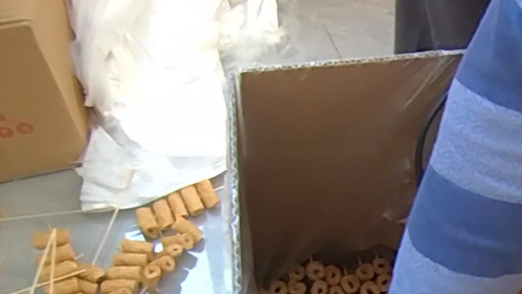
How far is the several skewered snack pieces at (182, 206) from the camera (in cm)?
65.0
